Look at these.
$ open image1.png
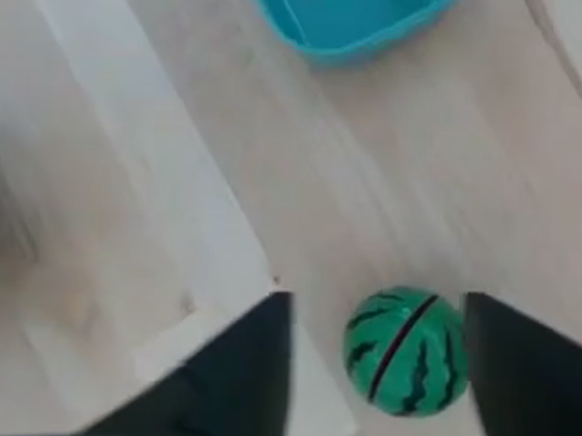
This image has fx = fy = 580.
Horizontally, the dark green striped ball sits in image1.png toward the right.
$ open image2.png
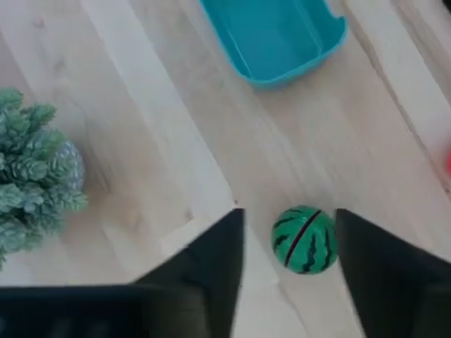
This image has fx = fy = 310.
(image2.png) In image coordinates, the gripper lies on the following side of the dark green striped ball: left.
